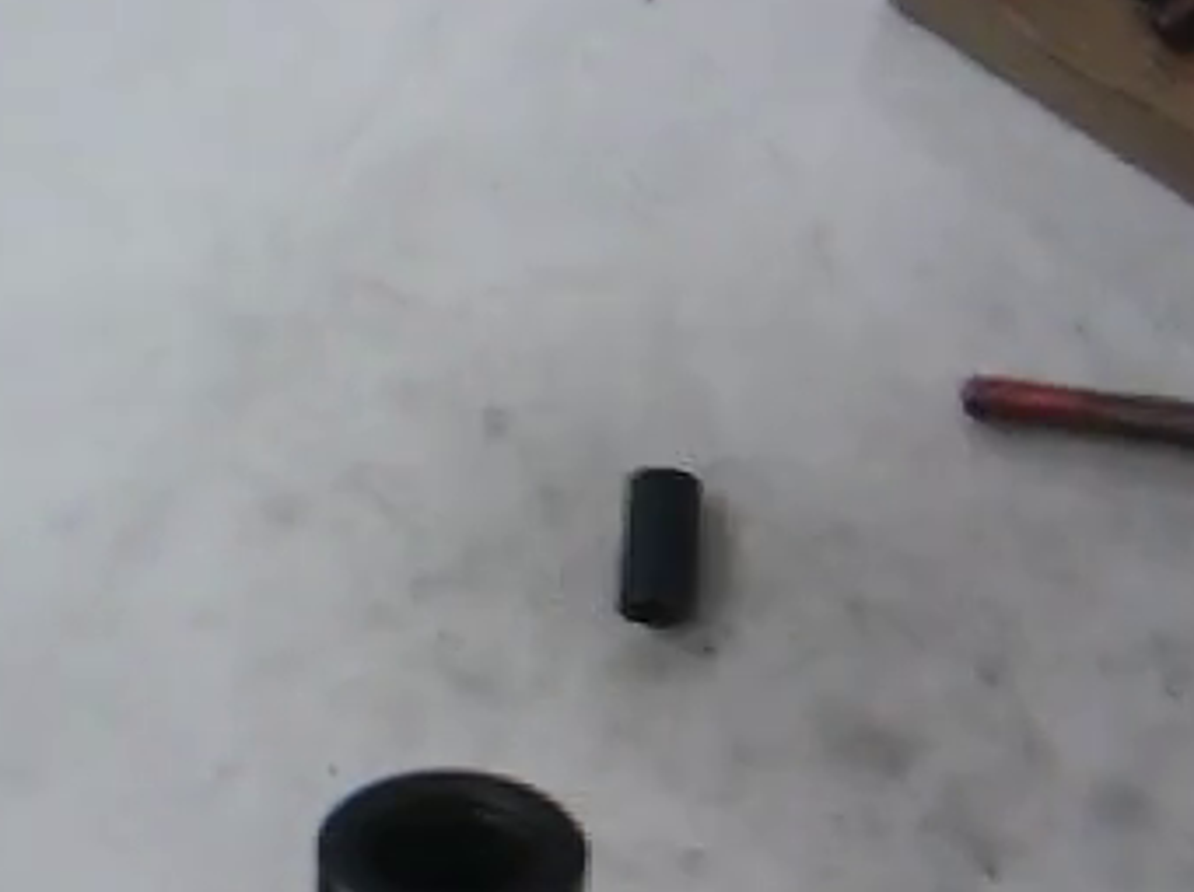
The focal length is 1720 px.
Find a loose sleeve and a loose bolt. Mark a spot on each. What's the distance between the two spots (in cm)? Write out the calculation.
Loose sleeve: at (663, 550), depth ≈ 39.5 cm
Loose bolt: at (1146, 425), depth ≈ 36.6 cm
Offset in the image plane ≈ 10.2 cm
Depth offset = 39.5 - 36.6 = 2.9 cm
Distance = √(offset in the image plane² + depth offset²) = √(10.2² + 2.9²) = 10.6 cm
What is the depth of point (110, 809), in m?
0.450
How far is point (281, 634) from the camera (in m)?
0.448
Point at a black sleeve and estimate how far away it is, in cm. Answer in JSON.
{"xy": [442, 862], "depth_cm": 11.4}
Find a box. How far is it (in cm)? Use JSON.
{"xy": [1118, 106], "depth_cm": 38.0}
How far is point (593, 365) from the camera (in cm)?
44.1
